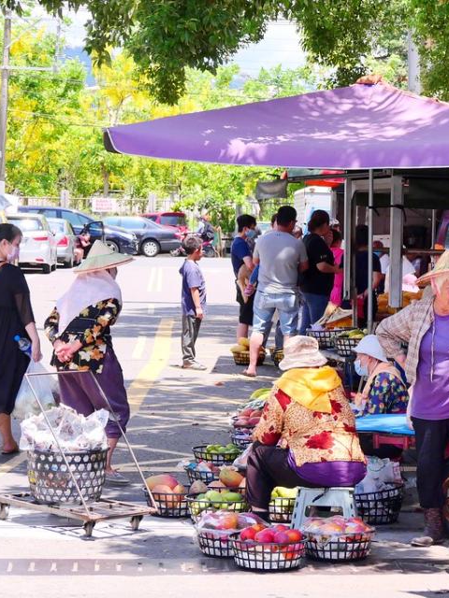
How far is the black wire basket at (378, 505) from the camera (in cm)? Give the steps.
Edge pixels: (354, 499), (403, 499)
Actual size ≈ 32.1 cm
Size in the image = 403 - 354 = 49 px
Focal length ≈ 1290 px
Depth = focal length × actual size / size in the image = 1290 × 32.1 / 49 = 845.1 cm
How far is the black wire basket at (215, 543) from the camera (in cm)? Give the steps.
Edge pixels: (195, 536), (234, 536)
Actual size ≈ 22.5 cm
Size in the image = 234 - 195 = 39 px
Depth = focal length × actual size / size in the image = 1290 × 22.5 / 39 = 744.2 cm
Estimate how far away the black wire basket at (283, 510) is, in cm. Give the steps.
Edge pixels: (269, 510), (293, 510)
Actual size ≈ 15.3 cm
Size in the image = 293 - 269 = 24 px
Depth = focal length × actual size / size in the image = 1290 × 15.3 / 24 = 822.4 cm
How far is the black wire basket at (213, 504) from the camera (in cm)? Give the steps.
Edge pixels: (188, 508), (245, 496)
Actual size ≈ 36.0 cm
Size in the image = √((245 - 188)² + (508 - 496)²) = 58 px
Depth = focal length × actual size / size in the image = 1290 × 36.0 / 58 = 800.7 cm
